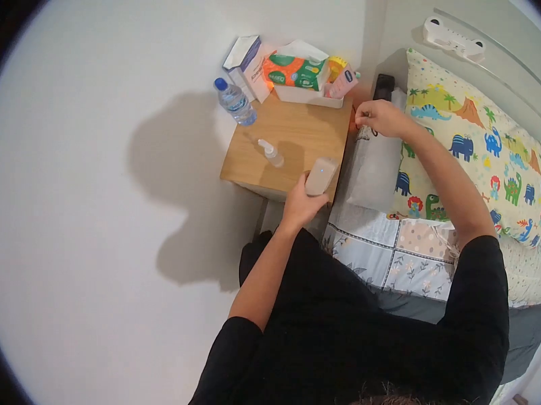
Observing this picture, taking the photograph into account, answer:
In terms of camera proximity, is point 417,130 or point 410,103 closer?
point 417,130

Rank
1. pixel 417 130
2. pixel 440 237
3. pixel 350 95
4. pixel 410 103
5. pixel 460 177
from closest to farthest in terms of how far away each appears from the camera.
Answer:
pixel 460 177
pixel 417 130
pixel 410 103
pixel 440 237
pixel 350 95

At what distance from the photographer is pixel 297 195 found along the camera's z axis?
465 mm

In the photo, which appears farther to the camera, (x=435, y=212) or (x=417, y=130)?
(x=435, y=212)

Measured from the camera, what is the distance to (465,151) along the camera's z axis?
27.0 centimetres

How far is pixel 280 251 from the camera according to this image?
417mm

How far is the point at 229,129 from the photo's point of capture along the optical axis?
27.61 inches

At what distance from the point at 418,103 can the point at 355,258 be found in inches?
19.01

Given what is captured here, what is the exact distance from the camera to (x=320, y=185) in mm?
455

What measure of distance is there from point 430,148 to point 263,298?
43.5cm

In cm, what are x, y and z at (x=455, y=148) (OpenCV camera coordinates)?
(36.6, -11.6, 28.1)

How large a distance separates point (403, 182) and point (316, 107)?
1.364 ft

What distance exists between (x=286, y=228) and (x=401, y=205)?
0.269m

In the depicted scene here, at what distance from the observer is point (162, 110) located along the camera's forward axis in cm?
44.7

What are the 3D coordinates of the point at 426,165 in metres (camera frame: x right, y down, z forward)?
(0.298, -0.077, 0.314)

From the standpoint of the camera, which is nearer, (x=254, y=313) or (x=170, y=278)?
(x=254, y=313)

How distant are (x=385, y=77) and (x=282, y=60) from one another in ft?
1.022

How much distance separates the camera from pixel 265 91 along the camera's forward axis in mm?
677

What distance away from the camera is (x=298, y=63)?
20.11 inches

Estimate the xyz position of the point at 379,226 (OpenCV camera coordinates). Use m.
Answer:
(0.328, 0.070, 0.565)

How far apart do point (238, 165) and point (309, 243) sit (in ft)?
1.175

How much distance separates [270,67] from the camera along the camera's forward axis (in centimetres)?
53.5

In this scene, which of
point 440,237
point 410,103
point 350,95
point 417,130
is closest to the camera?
point 417,130
